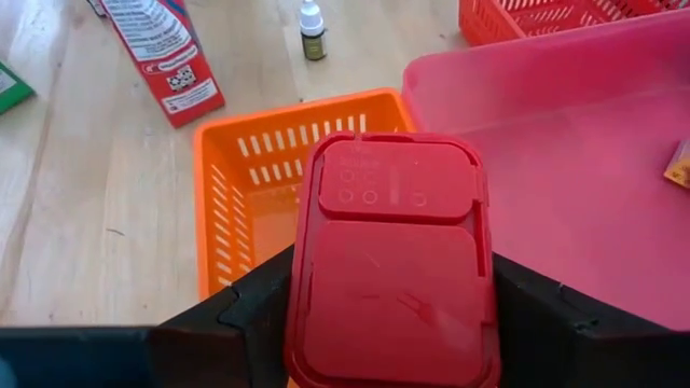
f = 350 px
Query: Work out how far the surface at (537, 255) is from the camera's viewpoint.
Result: Roughly 20.4 cm from the viewpoint.
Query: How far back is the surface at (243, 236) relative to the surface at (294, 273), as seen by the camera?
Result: 11.6 cm.
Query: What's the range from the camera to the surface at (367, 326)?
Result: That's 7.7 cm.
